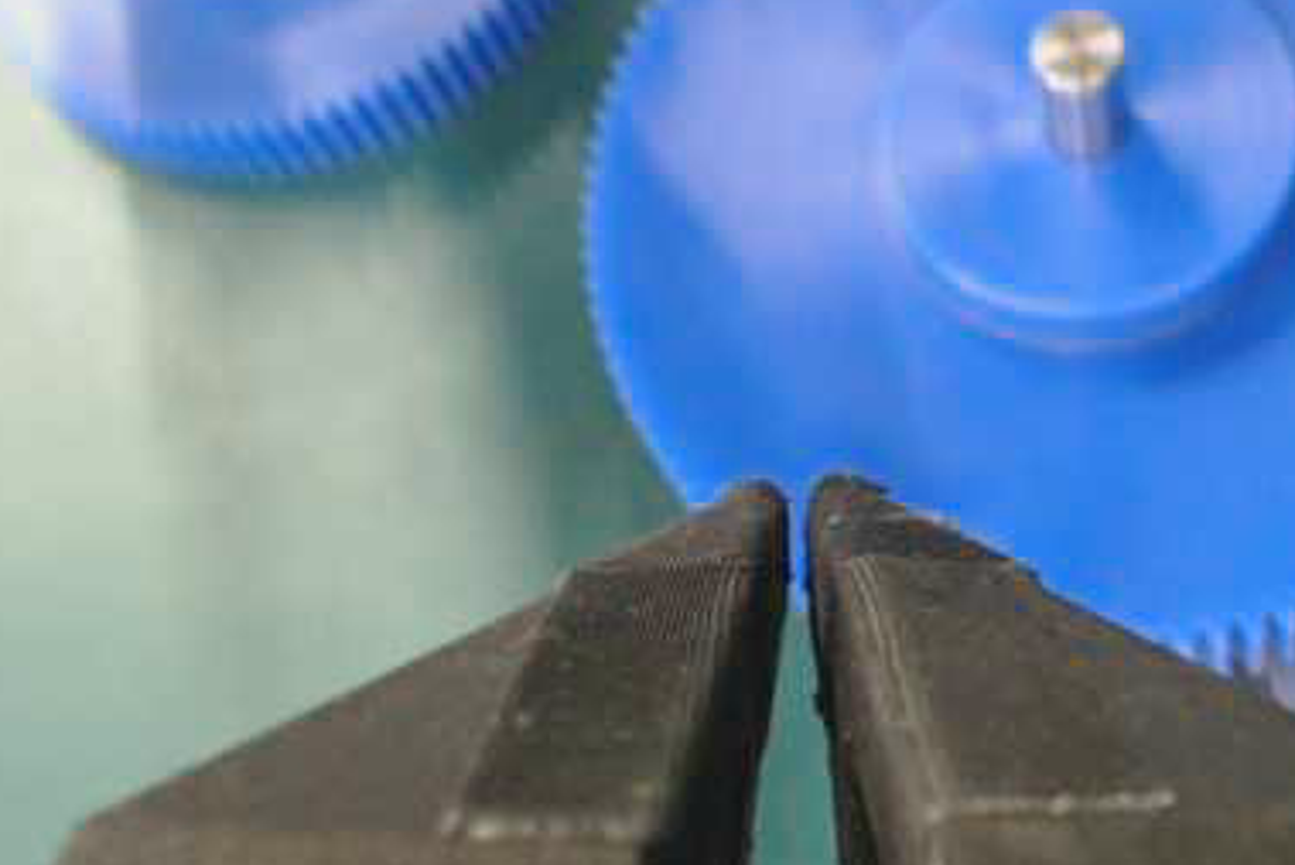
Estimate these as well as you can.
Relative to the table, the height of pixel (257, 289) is 0.0 cm.
